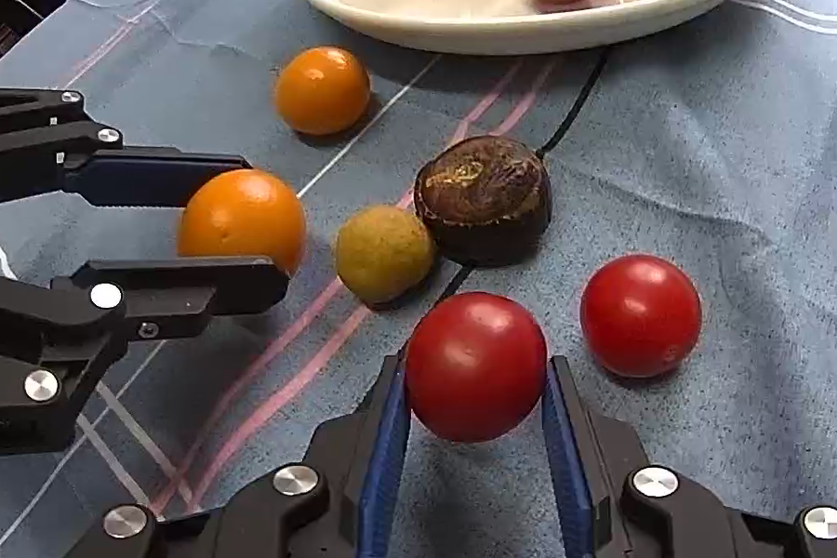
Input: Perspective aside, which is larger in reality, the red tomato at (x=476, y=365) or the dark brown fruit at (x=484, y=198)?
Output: The dark brown fruit
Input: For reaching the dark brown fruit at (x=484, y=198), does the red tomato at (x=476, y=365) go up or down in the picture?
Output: Up
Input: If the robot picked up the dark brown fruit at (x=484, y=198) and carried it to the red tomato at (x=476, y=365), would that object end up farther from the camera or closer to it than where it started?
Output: Closer
